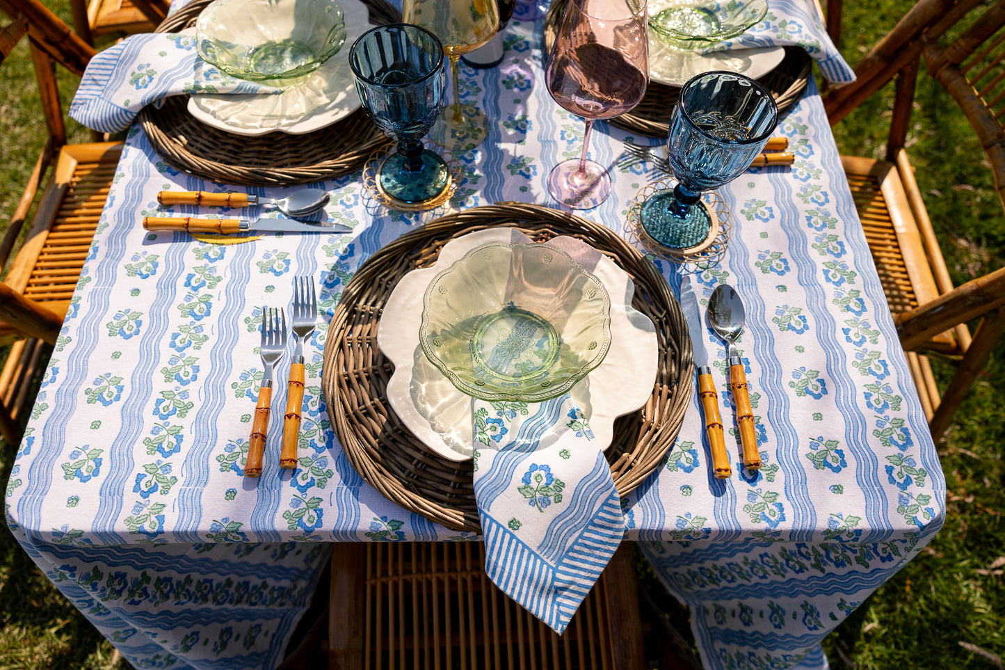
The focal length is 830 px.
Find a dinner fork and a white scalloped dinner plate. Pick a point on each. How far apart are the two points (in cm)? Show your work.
Dinner fork: pixel (295, 367), depth ≈ 84.5 cm
White scalloped dinner plate: pixel (455, 406), depth ≈ 81.3 cm
Gap across the image ≈ 16.8 cm
Depth gap = 84.5 − 81.3 = 3.2 cm
Straight-line distance = √(gap across the image² + depth gap²) = √(16.8² + 3.2²) = 17.1 cm
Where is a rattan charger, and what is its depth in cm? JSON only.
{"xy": [373, 369], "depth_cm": 83.1}
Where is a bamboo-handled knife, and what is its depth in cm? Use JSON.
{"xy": [235, 225], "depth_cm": 93.6}
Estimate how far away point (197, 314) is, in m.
0.894
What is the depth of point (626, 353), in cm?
83.7
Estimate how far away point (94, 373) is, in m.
0.858
